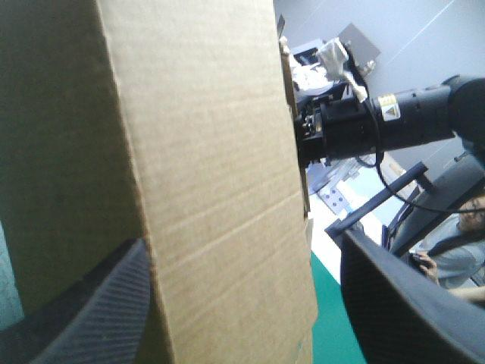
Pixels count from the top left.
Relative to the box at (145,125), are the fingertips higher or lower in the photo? lower
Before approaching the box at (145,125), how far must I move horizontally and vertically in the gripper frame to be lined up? left by 31 mm and up by 42 mm
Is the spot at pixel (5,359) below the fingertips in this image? yes
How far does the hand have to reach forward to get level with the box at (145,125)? 13 mm
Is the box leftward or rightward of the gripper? left
